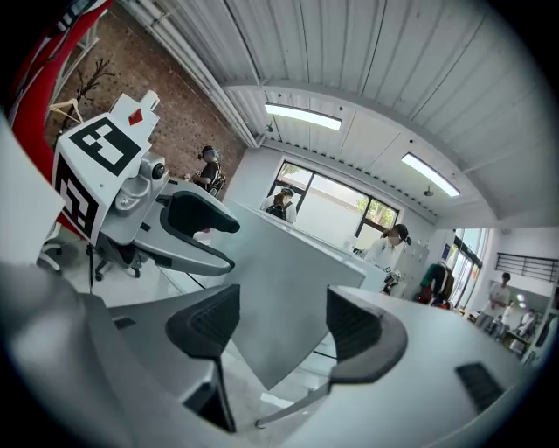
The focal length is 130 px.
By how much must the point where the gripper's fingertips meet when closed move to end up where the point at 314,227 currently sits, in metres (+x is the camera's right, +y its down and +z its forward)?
(0.903, 0.116, 3.284)

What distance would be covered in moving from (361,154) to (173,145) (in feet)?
11.51

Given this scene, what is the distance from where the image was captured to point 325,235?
3.33 metres

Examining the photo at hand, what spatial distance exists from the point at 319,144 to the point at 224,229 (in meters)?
3.18

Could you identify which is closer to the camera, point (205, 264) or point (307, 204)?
point (205, 264)

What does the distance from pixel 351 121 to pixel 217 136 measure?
261.6cm

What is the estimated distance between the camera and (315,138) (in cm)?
252.1

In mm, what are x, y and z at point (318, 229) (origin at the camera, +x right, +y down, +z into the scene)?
(1008, 238, 3368)

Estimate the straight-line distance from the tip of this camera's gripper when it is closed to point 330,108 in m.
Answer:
2.43

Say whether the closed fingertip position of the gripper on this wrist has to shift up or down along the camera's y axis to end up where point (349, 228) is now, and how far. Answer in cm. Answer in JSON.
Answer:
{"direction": "down", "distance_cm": 16.2}

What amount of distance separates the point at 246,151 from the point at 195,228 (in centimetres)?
403.9

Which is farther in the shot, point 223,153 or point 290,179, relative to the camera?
point 290,179

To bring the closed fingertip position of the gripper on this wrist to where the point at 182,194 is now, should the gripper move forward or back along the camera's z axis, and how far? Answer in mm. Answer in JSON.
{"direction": "forward", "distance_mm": 35}

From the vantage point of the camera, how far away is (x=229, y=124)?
2.51 metres

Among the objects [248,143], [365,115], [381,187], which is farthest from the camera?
[248,143]

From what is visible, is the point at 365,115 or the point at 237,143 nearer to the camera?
the point at 365,115

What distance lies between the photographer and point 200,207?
16.7 cm

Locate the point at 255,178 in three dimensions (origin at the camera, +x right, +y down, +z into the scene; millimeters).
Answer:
(-672, -1172, 3511)

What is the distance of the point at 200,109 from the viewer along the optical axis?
5.705ft

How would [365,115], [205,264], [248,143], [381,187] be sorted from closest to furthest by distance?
[205,264] → [365,115] → [381,187] → [248,143]

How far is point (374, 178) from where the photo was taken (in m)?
2.78

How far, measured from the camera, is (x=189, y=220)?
0.555 feet

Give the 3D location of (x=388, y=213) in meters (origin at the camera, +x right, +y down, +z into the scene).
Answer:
(2.944, -0.180, 2.995)

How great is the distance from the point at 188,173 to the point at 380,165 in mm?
3927

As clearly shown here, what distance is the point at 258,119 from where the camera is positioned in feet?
8.43

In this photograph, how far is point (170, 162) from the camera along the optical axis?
1.79 m

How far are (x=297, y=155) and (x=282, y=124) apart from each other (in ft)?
2.92
